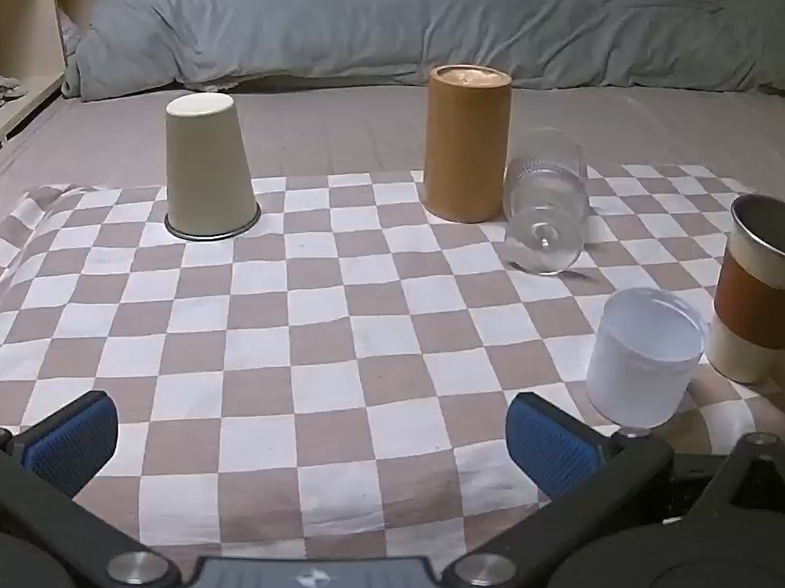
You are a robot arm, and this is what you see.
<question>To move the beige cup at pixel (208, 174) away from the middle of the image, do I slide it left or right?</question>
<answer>left</answer>
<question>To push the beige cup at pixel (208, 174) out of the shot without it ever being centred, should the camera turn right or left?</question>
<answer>right</answer>
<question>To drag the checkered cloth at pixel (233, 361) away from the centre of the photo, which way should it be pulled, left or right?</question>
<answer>left</answer>
